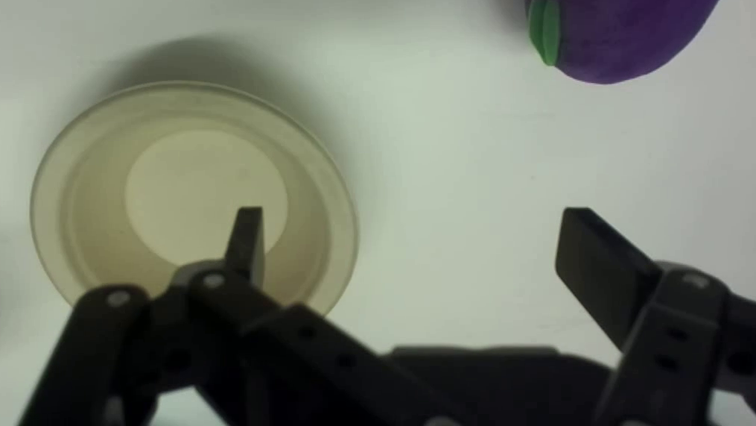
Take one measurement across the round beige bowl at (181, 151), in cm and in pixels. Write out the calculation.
Real size ≈ 14.8 cm
Edge pixels: (33, 189), (350, 201)
Size in the image = √((350 − 33)² + (201 − 189)²) = 317 px
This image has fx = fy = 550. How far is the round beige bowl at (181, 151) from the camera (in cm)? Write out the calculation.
Depth = focal length × real size ÷ size in the image = 550 × 14.8 ÷ 317 = 25.7 cm
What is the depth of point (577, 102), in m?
0.274
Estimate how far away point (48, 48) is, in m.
0.264
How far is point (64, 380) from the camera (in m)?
0.088
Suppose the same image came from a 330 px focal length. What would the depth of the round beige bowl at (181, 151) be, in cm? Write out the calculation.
Depth = focal length × real size ÷ size in the image = 330 × 14.8 ÷ 317 = 15.4 cm
